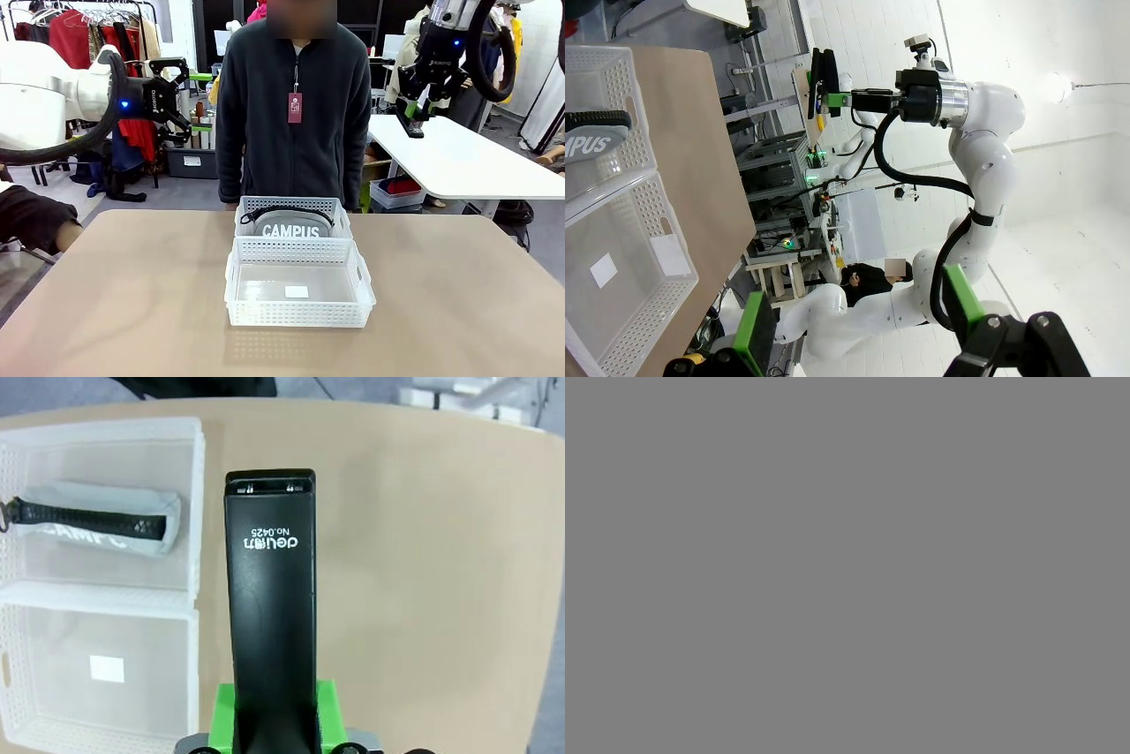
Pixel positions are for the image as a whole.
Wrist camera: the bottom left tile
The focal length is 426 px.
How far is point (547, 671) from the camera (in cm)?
141.3
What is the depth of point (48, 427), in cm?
42.7
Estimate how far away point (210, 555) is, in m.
0.518
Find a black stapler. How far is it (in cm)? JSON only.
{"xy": [269, 652], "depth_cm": 12.2}
